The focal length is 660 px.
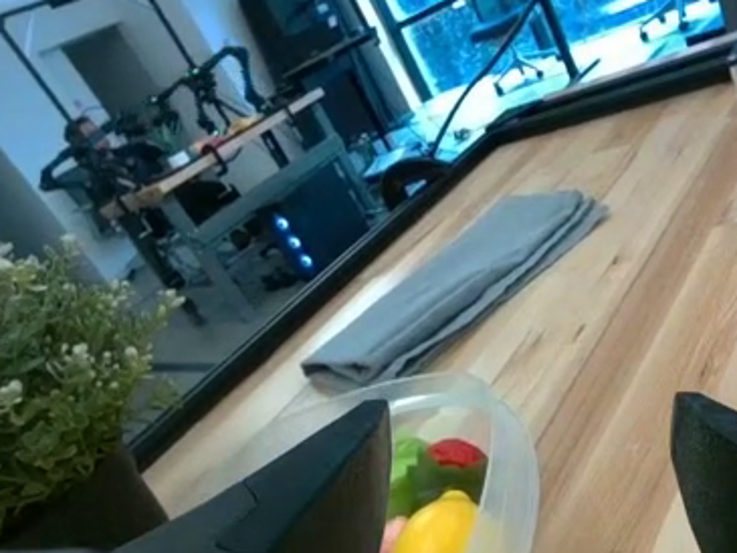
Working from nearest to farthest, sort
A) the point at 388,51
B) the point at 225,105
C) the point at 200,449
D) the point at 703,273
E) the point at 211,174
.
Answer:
1. the point at 703,273
2. the point at 200,449
3. the point at 211,174
4. the point at 225,105
5. the point at 388,51

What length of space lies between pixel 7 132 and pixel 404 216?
13.004 ft

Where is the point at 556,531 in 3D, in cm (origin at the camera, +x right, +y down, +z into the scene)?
(7.7, 10.5, 25.4)

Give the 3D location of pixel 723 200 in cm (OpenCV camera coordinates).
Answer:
(24.1, -5.2, 41.6)

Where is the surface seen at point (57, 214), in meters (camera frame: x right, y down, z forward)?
(-1.768, -0.348, 4.099)

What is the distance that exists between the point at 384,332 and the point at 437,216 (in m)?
0.273

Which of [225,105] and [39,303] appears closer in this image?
[39,303]

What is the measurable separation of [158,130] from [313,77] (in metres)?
0.946

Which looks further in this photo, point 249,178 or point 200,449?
point 249,178

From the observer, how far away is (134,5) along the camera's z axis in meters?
4.066

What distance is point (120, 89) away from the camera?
13.318 feet

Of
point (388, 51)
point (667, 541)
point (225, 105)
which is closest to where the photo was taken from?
point (667, 541)

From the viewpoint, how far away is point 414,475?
0.889 feet

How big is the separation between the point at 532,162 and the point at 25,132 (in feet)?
13.179

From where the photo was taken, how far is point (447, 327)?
1.455 feet

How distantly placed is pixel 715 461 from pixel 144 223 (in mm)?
3826

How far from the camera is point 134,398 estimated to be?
0.331 m

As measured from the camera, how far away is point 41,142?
4.087 meters

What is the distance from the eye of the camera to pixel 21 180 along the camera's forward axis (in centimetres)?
407.7

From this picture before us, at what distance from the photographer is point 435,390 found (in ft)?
1.001

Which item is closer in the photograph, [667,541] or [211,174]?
[667,541]

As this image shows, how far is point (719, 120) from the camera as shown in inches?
21.11

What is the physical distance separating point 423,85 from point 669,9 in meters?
1.715
